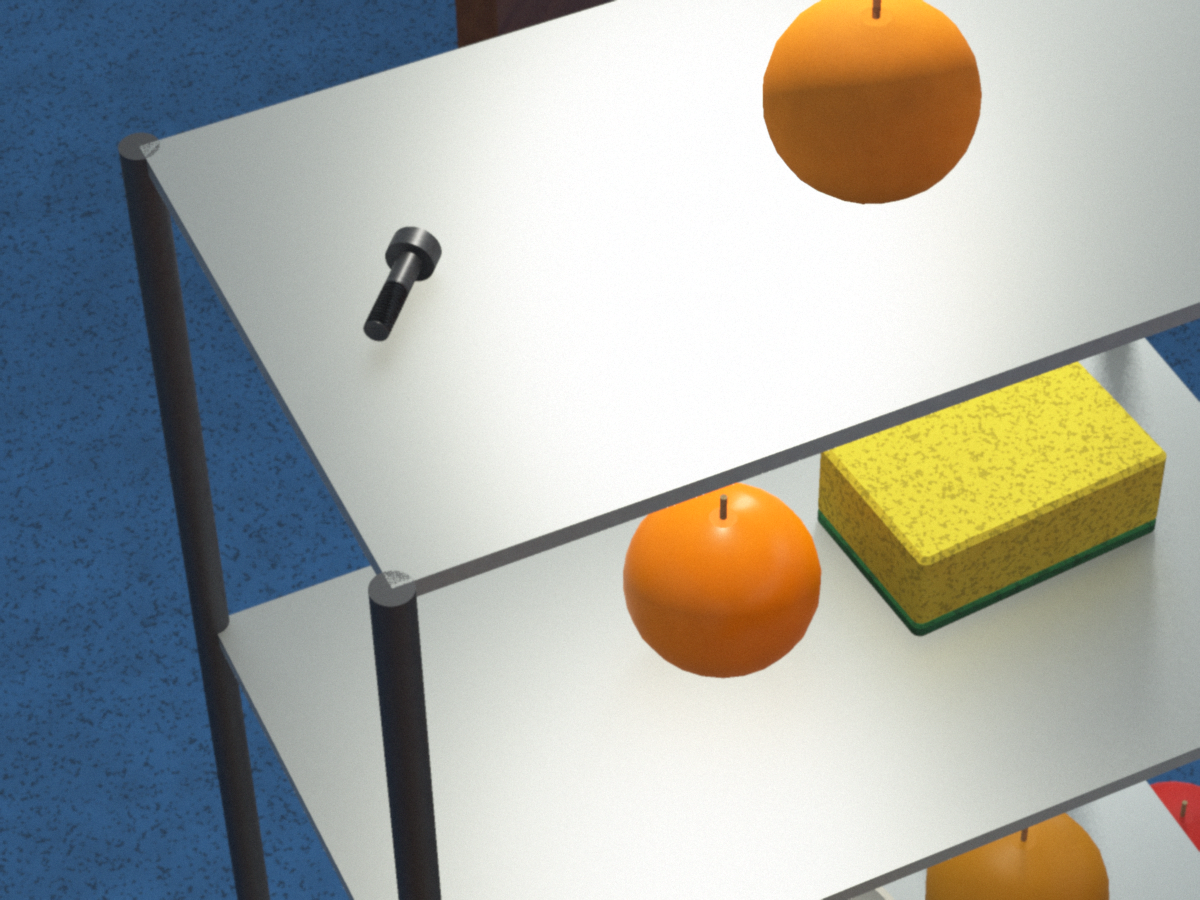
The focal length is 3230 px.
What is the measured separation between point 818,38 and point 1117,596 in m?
0.304

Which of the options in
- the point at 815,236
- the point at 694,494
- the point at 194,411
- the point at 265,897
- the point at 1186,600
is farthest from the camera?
the point at 265,897

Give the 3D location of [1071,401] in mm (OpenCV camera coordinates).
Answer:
(170, -17, 1166)

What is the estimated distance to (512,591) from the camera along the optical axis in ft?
3.806

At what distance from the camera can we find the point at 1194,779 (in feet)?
9.144

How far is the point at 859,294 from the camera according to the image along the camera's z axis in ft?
3.090

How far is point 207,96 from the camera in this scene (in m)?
3.443

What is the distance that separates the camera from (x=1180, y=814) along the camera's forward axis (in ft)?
5.122

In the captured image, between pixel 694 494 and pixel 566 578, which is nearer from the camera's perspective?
pixel 694 494

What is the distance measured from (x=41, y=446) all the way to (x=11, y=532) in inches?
4.42

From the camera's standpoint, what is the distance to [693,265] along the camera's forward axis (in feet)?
3.121

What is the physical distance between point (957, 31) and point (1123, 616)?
28.3 centimetres

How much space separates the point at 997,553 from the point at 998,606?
0.029 meters

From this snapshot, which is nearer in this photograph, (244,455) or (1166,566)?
(1166,566)

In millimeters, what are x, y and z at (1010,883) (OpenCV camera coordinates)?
(160, 169, 1263)

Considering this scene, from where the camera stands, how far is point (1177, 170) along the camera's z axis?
0.978m

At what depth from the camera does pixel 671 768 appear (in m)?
1.103
